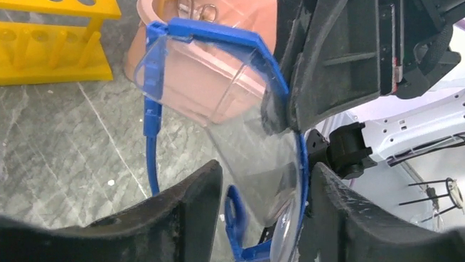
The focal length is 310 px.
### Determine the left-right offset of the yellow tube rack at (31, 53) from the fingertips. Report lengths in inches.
11.2 inches left

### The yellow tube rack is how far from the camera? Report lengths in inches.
14.0 inches

